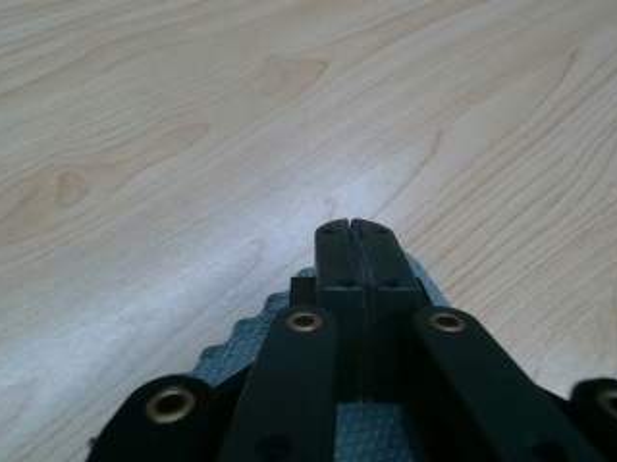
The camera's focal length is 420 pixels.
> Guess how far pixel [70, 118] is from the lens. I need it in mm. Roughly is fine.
roughly 168 mm
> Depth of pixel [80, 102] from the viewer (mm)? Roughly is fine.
roughly 173 mm
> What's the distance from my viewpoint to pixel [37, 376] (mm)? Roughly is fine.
roughly 126 mm
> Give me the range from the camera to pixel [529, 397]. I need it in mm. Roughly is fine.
roughly 56 mm
